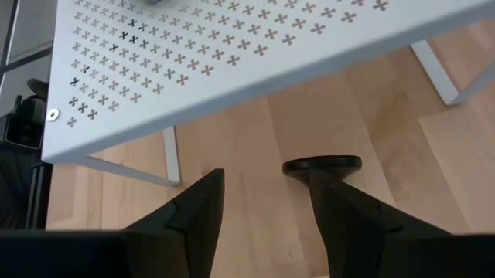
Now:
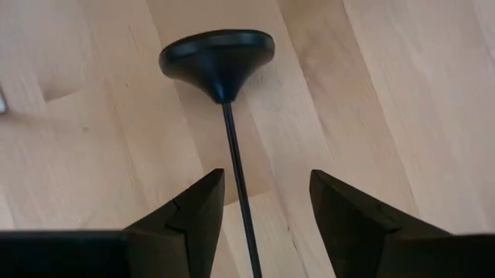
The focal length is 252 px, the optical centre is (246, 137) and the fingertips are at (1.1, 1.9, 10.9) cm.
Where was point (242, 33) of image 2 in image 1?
[340, 158]
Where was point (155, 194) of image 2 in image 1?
[264, 257]
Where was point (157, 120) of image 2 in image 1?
[272, 202]
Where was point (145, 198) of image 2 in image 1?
[257, 259]
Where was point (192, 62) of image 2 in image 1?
[306, 172]
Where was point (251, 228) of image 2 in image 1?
out of view
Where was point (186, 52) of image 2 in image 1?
[302, 166]
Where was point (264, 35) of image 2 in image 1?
[354, 158]
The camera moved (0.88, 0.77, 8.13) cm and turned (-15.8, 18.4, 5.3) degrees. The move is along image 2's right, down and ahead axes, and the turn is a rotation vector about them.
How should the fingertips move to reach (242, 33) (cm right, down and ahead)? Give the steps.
Same point in image 1: (340, 158)
Lens distortion: small
With the camera's turn undone = (340, 158) rotated by (15.8, -18.4, -5.3) degrees = (254, 83)
Disparity in y = 83 - 33 = 50 px
Pixels from centre = 83 - 137 = -54 px
Depth = (focal length × move down - pixels from centre × move ahead) / disparity = (252 × 0.77 - (-54) × 8.13) / 50 = (194.04 - (-439.02)) / 50 = 633.06 / 50 = 12.7 cm
Right of the camera = (x - centre x) × depth / focal length = (242 - 246) × 12.7 / 252 = -0.2 cm
Down from the camera = (y - centre y) × depth / focal length = (33 - 137) × 12.7 / 252 = -5.2 cm
Offset = (right, down, depth) - fingertips = (-0.2, -5.2, 12.7) - (1.1, 1.9, 10.9) = (-1.3, -7.1, 1.8) cm
Between the fingers? no
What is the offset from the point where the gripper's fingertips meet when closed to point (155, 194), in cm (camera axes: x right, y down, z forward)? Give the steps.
Same point in image 1: (264, 257)
Lens distortion: small
With the camera's turn undone = (264, 257) rotated by (15.8, -18.4, -5.3) degrees = (191, 183)
Disparity in x = 191 - 155 = 36 px
Pixels from centre = 191 - 246 = -55 px
Depth = (focal length × move right - pixels from centre × move ahead) / disparity = (252 × 0.88 - (-55) × 8.13) / 36 = (221.76 - (-447.15)) / 36 = 668.91 / 36 = 18.6 cm
Right of the camera = (x - centre x) × depth / focal length = (155 - 246) × 18.6 / 252 = -6.7 cm
Down from the camera = (y - centre y) × depth / focal length = (194 - 137) × 18.6 / 252 = 4.2 cm
Offset = (right, down, depth) - fingertips = (-6.7, 4.2, 18.6) - (1.1, 1.9, 10.9) = (-7.8, 2.3, 7.7) cm
Between the fingers? no
